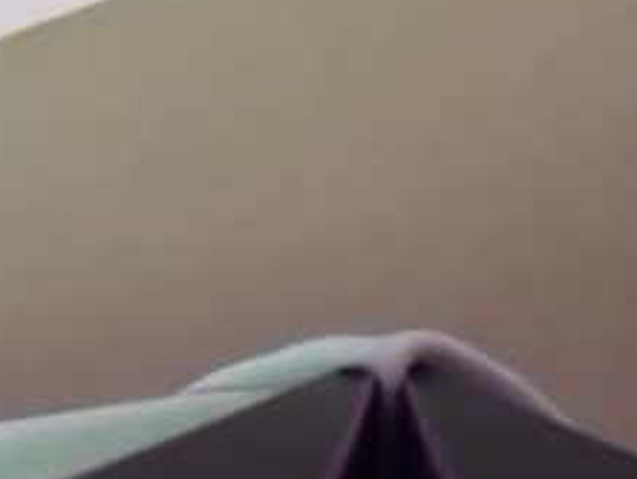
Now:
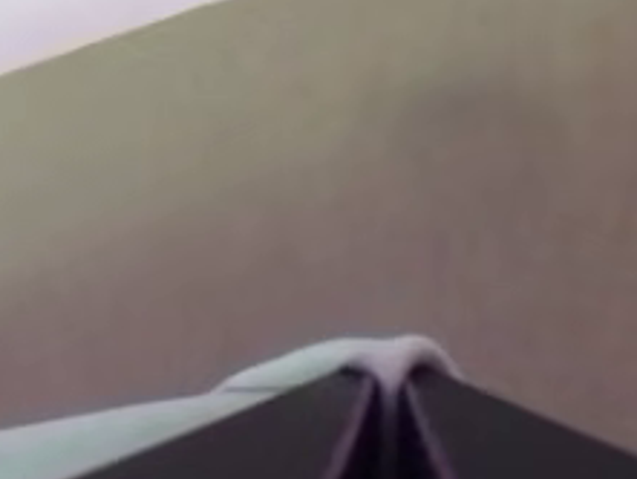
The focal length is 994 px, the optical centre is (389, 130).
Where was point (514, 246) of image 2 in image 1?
out of view
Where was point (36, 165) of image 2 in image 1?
out of view
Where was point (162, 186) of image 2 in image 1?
out of view
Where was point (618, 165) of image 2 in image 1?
out of view
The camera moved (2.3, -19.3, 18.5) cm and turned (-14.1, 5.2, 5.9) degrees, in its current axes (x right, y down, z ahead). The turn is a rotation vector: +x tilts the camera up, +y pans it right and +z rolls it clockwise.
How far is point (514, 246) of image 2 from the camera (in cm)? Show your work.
In image 1: out of view, so can't triangulate
Depth by eye ~ 17.5 cm
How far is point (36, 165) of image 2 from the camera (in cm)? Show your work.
In image 1: out of view, so can't triangulate
Depth by eye ~ 22.5 cm
